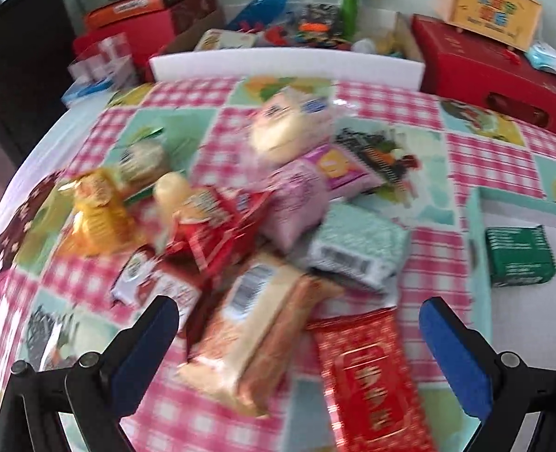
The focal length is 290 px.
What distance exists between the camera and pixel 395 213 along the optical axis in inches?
8.82

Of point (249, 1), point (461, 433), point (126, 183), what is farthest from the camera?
point (249, 1)

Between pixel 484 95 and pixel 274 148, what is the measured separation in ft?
1.219

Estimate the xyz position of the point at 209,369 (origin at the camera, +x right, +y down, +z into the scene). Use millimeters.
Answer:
(-41, 82, 148)

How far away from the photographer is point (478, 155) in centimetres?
24.6

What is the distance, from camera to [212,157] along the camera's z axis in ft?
0.899

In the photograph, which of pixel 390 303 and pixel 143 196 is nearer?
pixel 390 303

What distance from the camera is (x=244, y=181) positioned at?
25.3cm

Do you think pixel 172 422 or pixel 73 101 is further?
pixel 73 101

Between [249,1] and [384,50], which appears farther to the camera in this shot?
[249,1]

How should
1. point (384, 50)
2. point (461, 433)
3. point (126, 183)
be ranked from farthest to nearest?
point (384, 50) → point (126, 183) → point (461, 433)

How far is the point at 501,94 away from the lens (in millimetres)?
322

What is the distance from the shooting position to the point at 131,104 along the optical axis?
334 millimetres

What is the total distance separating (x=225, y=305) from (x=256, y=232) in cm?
5.4

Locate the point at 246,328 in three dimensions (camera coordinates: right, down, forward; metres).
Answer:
(-0.018, 0.057, 0.152)

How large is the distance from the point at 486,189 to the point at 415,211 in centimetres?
6.9

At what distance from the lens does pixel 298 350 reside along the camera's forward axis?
0.174m

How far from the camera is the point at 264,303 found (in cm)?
15.7

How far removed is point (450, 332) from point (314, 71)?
0.358 meters

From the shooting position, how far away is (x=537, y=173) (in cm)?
22.6

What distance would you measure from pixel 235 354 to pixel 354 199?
15.5cm

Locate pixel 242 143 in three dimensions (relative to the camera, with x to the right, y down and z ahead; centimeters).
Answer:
(-3.6, -8.2, 27.9)
